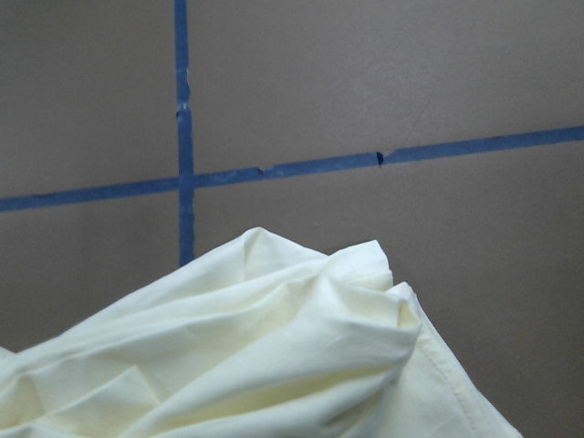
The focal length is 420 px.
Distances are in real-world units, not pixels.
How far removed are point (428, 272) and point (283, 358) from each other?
0.340ft

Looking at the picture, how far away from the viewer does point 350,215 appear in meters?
0.258

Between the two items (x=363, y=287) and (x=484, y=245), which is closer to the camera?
(x=363, y=287)

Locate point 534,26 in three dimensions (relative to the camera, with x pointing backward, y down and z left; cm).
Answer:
(-30.4, -13.8, -17.5)

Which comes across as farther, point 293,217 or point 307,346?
point 293,217

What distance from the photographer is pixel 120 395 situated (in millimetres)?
205

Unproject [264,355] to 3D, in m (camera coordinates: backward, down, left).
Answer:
(-0.190, 0.062, 0.013)

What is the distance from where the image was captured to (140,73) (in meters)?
0.310

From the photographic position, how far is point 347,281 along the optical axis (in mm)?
227

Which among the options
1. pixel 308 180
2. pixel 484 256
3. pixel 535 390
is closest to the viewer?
pixel 535 390

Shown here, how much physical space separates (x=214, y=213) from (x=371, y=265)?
10.2 centimetres

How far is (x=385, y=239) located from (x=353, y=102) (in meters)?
0.100

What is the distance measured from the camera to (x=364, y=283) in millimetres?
226

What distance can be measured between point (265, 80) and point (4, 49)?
212 millimetres

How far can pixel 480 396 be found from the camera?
0.207 m

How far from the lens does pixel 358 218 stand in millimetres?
257

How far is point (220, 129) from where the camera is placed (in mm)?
288

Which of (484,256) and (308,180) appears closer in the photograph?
(484,256)

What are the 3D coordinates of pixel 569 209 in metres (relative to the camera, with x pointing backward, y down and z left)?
(-0.252, -0.005, -0.166)

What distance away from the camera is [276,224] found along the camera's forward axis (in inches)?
10.20

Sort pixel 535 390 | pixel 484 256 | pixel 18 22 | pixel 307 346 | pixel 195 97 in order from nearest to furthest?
pixel 307 346 → pixel 535 390 → pixel 484 256 → pixel 195 97 → pixel 18 22

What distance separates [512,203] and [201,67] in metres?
0.230

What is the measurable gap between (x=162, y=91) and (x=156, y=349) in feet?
0.602
